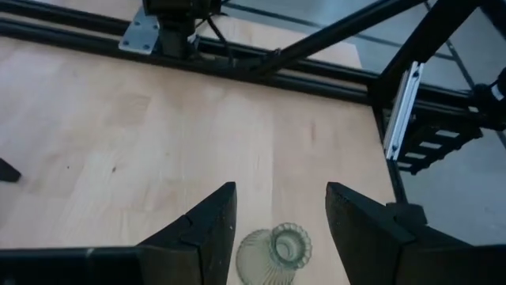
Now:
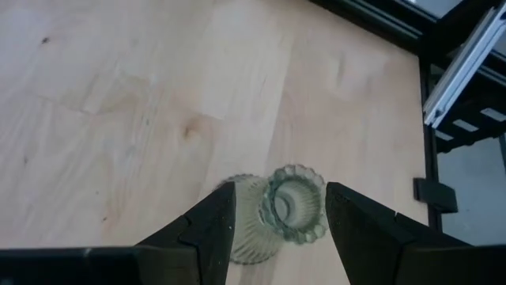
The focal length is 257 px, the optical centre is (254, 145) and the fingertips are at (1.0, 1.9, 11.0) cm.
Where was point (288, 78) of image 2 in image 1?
[275, 152]
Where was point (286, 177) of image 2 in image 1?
[284, 230]
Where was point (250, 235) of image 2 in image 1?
[270, 274]
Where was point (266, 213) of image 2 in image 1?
[272, 256]
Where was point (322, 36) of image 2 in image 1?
[294, 112]
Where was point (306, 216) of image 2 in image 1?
[298, 252]
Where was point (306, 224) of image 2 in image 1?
[298, 257]
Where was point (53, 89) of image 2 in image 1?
[124, 200]
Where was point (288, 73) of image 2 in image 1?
[274, 147]
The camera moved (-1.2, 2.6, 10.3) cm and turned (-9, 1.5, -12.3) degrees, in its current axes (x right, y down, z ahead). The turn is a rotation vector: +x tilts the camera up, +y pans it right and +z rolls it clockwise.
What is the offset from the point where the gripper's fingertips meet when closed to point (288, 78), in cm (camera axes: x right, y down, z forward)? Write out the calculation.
Same point in image 1: (275, 152)
Lens distortion: small
Corrected for the turn = (275, 152) rotated by (9, -1.5, 12.3) degrees = (271, 115)
Shift in y = 115 - 78 = 37 px
Pixels from centre = 115 - 145 = -30 px
Depth = (focal length * move down - pixels from centre * move ahead) / shift = (257 * 2.6 - (-30) * 10.3) / 37 = (668.2 - (-309)) / 37 = 977.2 / 37 = 26.4 cm
Right of the camera = (x - centre x) * depth / focal length = (288 - 254) * 26.4 / 257 = 3.5 cm
Down from the camera = (y - centre y) * depth / focal length = (78 - 145) * 26.4 / 257 = -6.9 cm
From the fingertips = (right, down, depth) - fingertips = (3.5, -6.9, 26.4) - (1.0, 1.9, 11.0) = (2.5, -8.8, 15.4) cm
Between the fingers? no
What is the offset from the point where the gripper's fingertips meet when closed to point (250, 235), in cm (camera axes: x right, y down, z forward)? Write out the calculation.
Same point in image 1: (270, 274)
Lens distortion: small
Corrected for the turn = (270, 274) rotated by (9, -1.5, 12.3) degrees = (241, 227)
Shift in x = 241 - 250 = -9 px, too small to triangulate
Depth ≈ 19.6 cm
Right of the camera = (x - centre x) * depth / focal length = (250 - 254) * 19.6 / 257 = -0.3 cm
Down from the camera = (y - centre y) * depth / focal length = (235 - 145) * 19.6 / 257 = 6.9 cm
From the fingertips = (right, down, depth) - fingertips = (-0.3, 6.9, 19.6) - (1.0, 1.9, 11.0) = (-1.3, 5.0, 8.6) cm
Between the fingers? no
